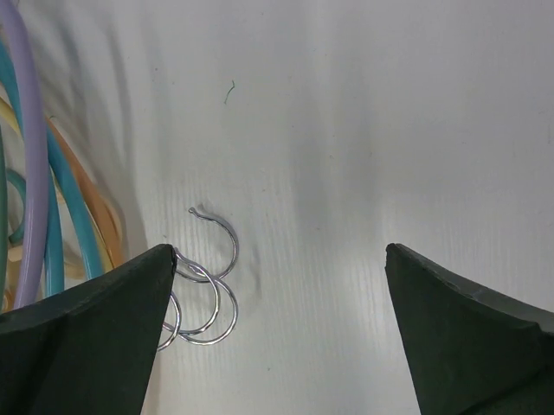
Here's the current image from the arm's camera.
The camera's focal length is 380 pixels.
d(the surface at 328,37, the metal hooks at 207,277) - 0.186 metres
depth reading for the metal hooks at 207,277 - 0.270 metres
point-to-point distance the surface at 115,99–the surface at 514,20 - 0.273 metres
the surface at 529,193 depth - 0.243 metres
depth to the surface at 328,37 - 0.249 metres
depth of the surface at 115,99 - 0.268 metres
